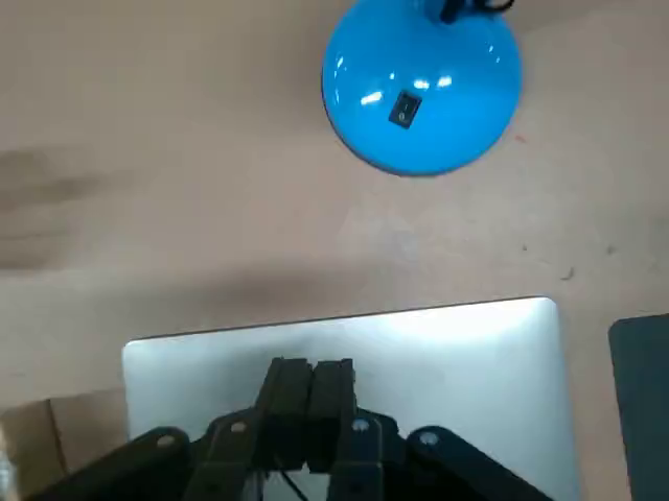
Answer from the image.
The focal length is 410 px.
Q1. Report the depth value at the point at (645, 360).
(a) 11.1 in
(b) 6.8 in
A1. a

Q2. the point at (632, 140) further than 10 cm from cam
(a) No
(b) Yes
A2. b

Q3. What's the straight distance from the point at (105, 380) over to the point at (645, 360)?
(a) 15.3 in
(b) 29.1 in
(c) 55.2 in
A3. a

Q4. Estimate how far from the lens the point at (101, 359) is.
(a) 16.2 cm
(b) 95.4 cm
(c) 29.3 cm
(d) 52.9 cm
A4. c

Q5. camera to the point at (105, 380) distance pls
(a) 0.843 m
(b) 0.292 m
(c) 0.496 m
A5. b

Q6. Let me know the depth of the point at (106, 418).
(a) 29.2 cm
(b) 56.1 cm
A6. a

